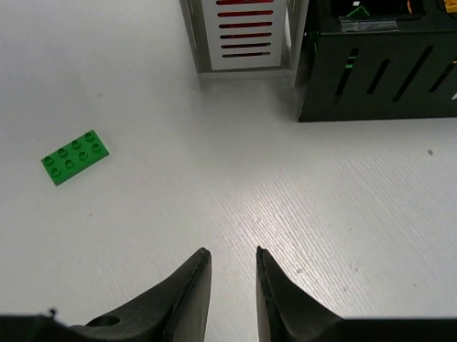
Input: Which vertical edge of the frame is the closest one to the black container seen at <408, 60>, left or right?
Output: Right.
Input: Were the black container seen at <408, 60> exchanged with an item placed at the very middle of the picture, in which direction, right or left, would the item be carried?
Output: Right.
Input: Placing a thin print of this photo face up on a lightbox and looking down, which side would the dark green lego seen at <86, 150> appear on: right or left?
Output: Left.
